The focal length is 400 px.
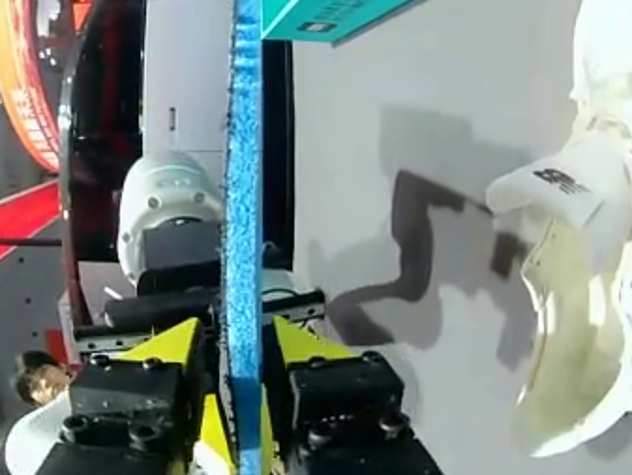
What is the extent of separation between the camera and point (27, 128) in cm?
430.9

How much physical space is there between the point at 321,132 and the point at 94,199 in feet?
7.133

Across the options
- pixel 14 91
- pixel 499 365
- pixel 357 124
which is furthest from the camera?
pixel 14 91

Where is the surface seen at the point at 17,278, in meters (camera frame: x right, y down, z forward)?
(-4.249, 0.776, 4.601)

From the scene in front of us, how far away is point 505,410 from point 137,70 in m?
2.639

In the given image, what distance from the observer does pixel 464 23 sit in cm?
35.9

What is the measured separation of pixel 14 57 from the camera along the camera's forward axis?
3.862 meters

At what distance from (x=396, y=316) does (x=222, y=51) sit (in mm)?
2271

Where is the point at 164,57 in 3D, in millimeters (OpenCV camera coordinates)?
(-941, -1137, 2199)

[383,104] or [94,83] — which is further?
[94,83]

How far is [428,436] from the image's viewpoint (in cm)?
47.8

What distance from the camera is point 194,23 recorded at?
2197 millimetres

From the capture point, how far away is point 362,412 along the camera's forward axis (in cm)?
7.4

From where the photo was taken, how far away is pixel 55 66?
4204mm

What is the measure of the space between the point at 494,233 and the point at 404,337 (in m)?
0.230

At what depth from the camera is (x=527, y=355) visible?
32.9cm

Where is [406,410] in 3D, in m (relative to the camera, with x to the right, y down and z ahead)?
(0.140, 0.253, 0.536)

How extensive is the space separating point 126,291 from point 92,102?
1.303 metres

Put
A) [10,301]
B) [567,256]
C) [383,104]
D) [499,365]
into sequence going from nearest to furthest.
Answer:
[567,256] → [499,365] → [383,104] → [10,301]

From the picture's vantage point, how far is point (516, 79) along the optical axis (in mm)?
313

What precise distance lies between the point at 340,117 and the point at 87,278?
2.373 metres

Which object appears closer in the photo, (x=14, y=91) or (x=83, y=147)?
(x=83, y=147)

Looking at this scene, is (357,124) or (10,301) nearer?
(357,124)
